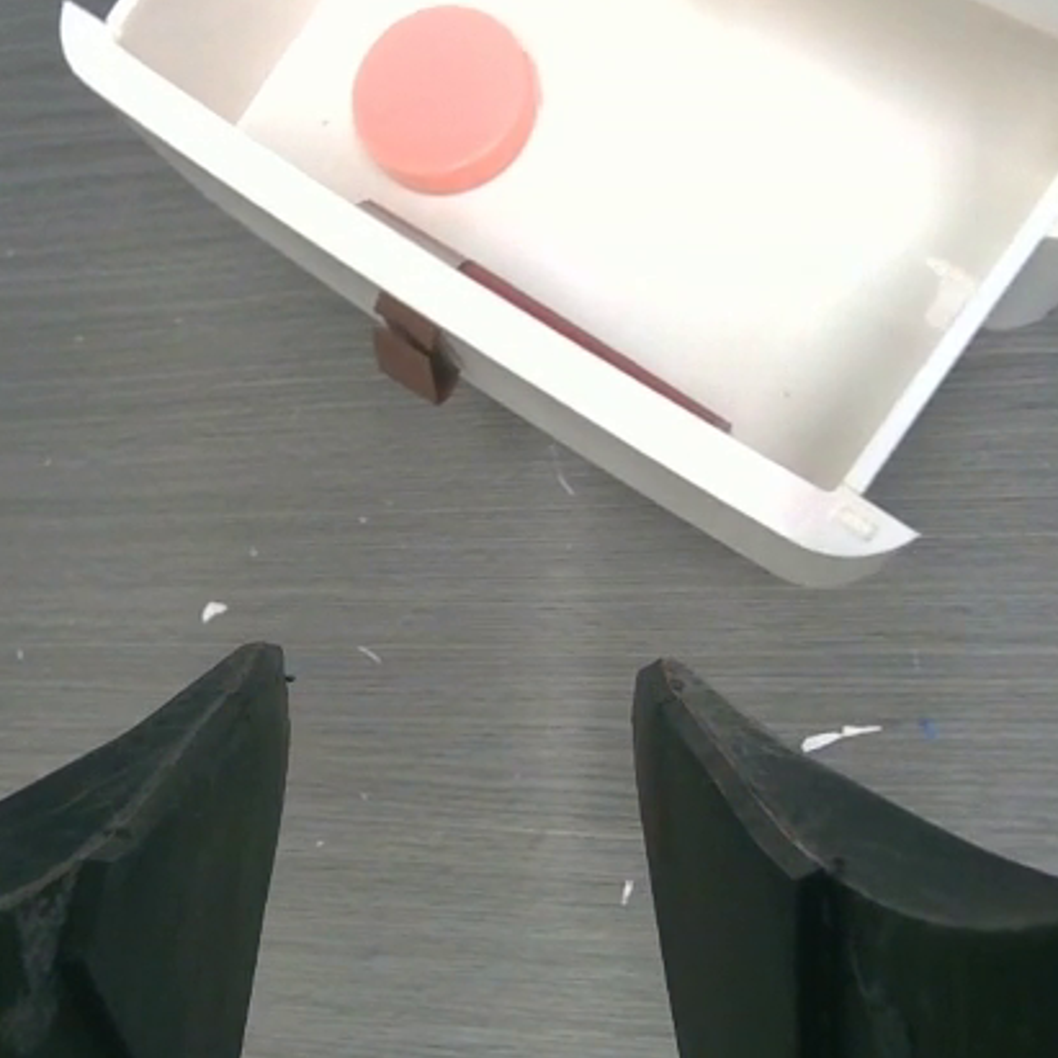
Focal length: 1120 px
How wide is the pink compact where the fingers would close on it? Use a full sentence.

The estimated width of the pink compact is 5.7 centimetres.

